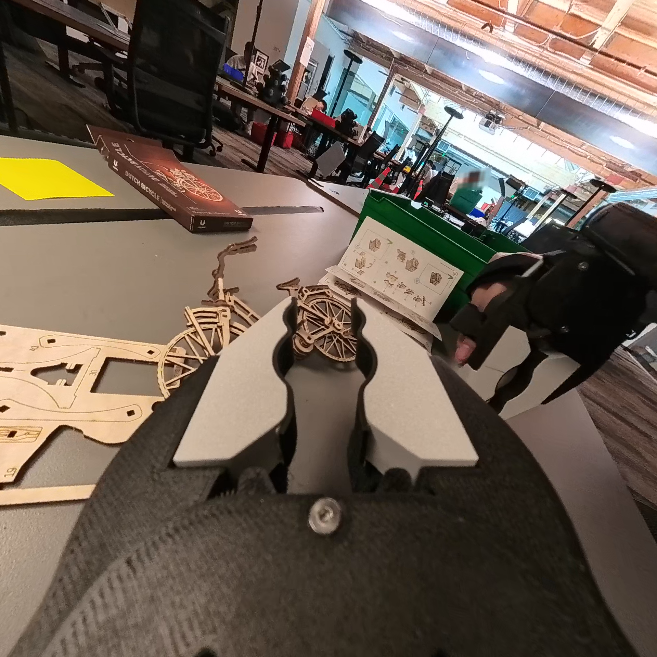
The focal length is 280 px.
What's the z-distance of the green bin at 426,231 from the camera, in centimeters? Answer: Approximately 42.6 centimeters.
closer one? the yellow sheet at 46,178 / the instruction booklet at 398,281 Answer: The yellow sheet.
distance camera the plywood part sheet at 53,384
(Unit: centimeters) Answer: Approximately 14.2 centimeters.
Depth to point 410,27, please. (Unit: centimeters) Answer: Approximately 475.4 centimeters.
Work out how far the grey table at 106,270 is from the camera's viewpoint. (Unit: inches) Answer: Approximately 8.5 inches.
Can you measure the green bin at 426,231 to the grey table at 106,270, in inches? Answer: Approximately 15.8 inches.
